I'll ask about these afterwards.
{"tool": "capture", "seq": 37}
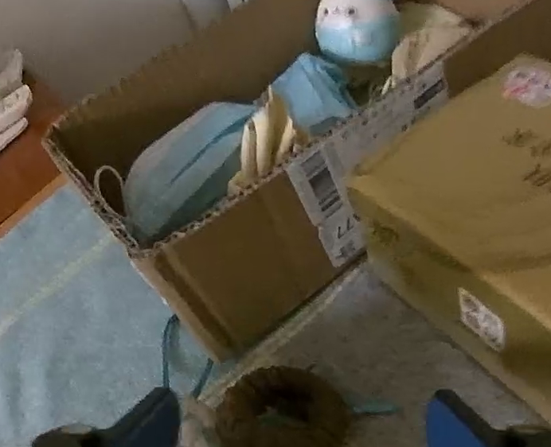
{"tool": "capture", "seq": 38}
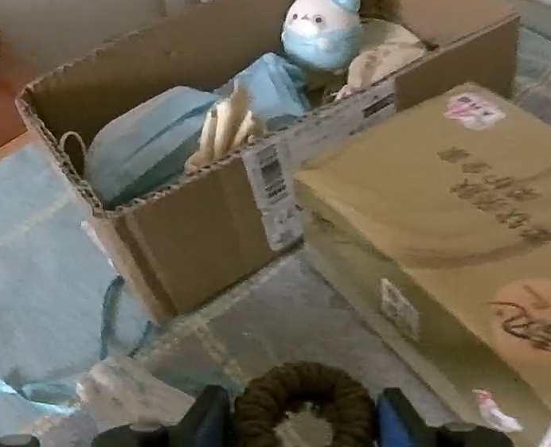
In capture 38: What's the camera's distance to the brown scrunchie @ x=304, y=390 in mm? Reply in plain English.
The brown scrunchie @ x=304, y=390 lies at roughly 140mm from the camera.
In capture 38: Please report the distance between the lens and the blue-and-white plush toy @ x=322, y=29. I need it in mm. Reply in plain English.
Looking through the camera, the blue-and-white plush toy @ x=322, y=29 is about 315mm away.
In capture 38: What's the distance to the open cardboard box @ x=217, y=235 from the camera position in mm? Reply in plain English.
The open cardboard box @ x=217, y=235 is at a depth of 233mm.
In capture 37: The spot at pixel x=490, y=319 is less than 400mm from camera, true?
Yes.
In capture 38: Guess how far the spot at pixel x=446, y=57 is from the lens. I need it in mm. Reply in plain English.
The distance between the lens and the spot at pixel x=446, y=57 is 249mm.
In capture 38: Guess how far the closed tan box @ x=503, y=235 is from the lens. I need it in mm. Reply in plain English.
The scene depth at the closed tan box @ x=503, y=235 is 178mm.
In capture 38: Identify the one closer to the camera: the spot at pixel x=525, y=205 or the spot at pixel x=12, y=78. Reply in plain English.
Of the two, the spot at pixel x=525, y=205 and the spot at pixel x=12, y=78, the one nearest the camera is the spot at pixel x=525, y=205.
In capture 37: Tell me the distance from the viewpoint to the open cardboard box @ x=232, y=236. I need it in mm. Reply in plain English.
The depth of the open cardboard box @ x=232, y=236 is 196mm.
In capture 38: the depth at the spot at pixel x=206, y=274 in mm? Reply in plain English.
Looking through the camera, the spot at pixel x=206, y=274 is about 242mm away.
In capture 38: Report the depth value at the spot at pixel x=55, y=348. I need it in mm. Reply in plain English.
From the look of it, the spot at pixel x=55, y=348 is 255mm from the camera.
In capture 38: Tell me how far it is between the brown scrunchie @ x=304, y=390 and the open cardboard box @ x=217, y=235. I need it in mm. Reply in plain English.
The distance separating the brown scrunchie @ x=304, y=390 and the open cardboard box @ x=217, y=235 is roughly 104mm.
